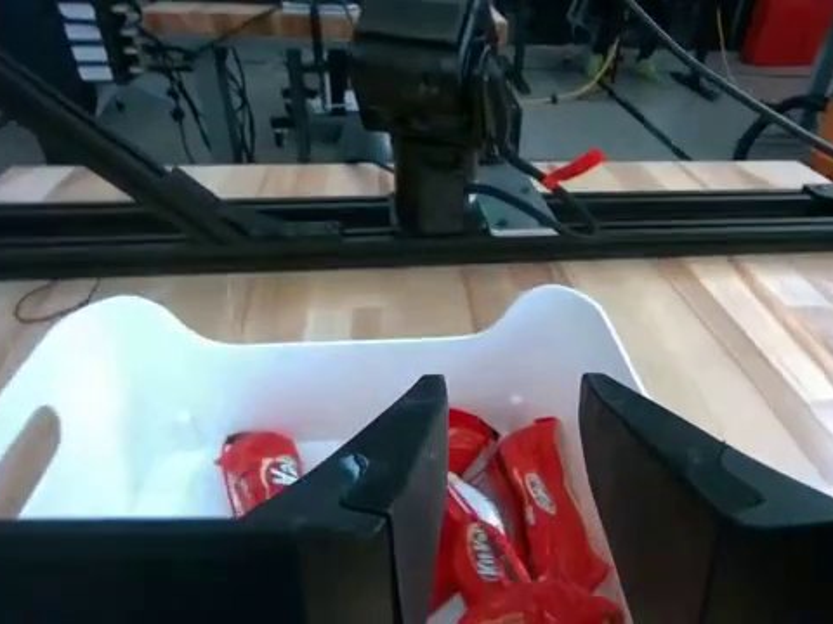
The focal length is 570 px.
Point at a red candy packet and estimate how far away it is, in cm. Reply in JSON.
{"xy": [259, 458], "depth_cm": 22.8}
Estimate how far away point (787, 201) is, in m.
0.461
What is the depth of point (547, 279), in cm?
38.0
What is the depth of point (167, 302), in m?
0.339
